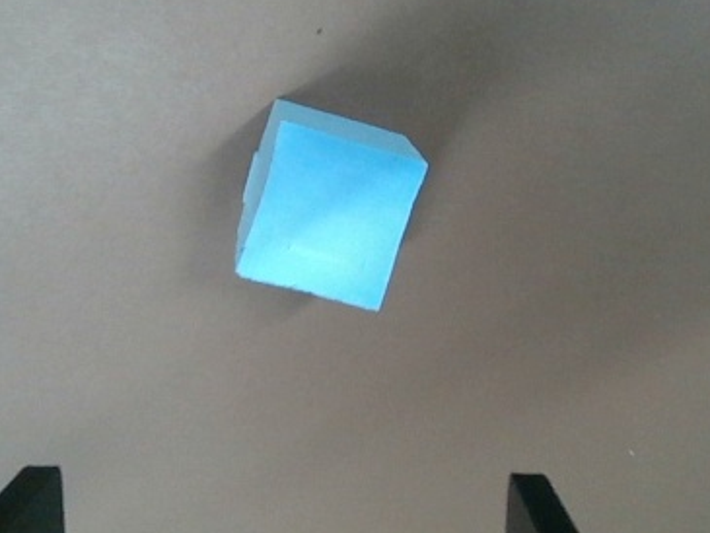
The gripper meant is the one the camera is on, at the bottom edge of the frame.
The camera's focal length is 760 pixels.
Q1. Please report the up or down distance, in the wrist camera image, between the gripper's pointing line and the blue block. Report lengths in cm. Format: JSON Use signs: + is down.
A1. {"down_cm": -7.0}

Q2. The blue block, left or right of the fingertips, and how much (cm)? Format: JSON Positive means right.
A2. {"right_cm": 1.0}

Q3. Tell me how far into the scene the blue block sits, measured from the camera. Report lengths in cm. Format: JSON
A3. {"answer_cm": 27.5}

